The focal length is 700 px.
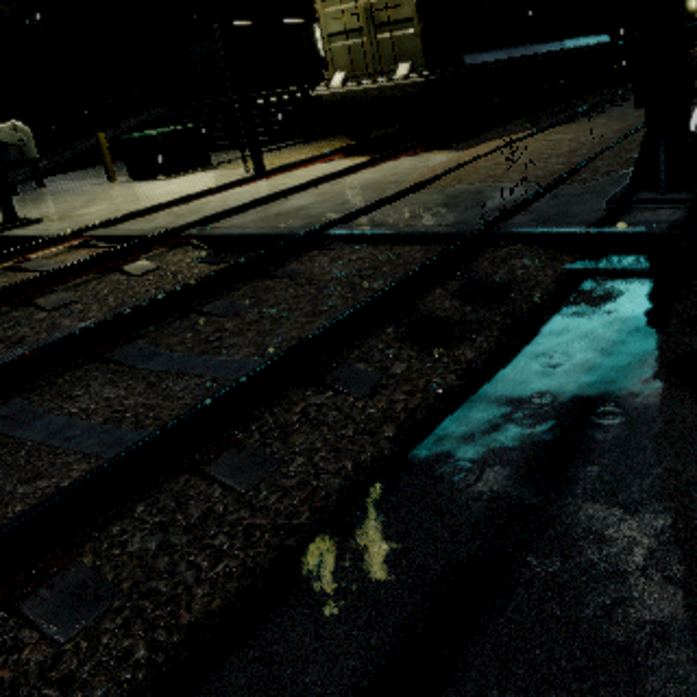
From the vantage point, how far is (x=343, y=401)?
424cm

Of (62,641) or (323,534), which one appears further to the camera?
(323,534)

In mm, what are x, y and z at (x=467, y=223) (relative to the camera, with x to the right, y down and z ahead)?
(1254, -1316, 7055)

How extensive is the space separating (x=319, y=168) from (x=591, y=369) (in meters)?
10.2

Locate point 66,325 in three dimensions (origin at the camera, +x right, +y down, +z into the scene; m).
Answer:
(-2.64, -0.28, 7.24)

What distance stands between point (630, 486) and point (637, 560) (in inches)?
18.3

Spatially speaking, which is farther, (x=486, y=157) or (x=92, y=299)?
(x=486, y=157)

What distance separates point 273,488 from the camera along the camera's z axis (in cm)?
361

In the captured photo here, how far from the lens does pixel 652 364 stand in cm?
400

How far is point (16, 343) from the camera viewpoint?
6.98m

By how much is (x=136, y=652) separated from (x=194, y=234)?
6826mm

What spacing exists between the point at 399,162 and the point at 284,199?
9.21 feet

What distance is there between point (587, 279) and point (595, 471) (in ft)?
8.98

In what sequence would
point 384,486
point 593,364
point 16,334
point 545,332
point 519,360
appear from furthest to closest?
point 16,334
point 545,332
point 519,360
point 593,364
point 384,486

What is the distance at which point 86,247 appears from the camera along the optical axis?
10435 millimetres

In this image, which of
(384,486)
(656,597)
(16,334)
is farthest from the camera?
(16,334)

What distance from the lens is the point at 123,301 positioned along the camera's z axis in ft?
25.2

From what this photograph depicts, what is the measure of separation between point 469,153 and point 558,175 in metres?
3.25

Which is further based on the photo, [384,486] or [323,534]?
[384,486]

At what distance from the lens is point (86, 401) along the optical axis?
507cm

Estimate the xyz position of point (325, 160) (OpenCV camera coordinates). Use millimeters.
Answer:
(-429, -3990, 14446)

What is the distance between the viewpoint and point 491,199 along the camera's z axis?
7.95 m

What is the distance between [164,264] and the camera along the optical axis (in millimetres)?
8620
